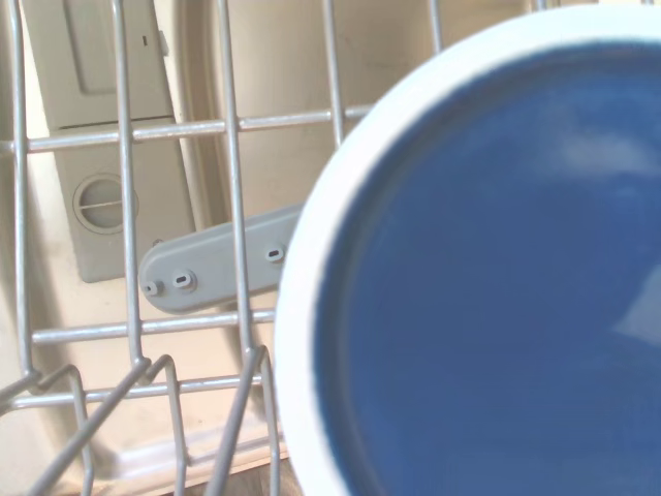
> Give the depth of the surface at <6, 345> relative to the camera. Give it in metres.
About 0.405m from the camera.
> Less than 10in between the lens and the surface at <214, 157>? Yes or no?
No
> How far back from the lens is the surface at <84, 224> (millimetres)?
405mm, roughly.
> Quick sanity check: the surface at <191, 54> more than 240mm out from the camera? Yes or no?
Yes
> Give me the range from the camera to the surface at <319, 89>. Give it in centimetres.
Roughly 47.2cm.
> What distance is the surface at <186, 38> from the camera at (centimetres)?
About 43.0cm from the camera.
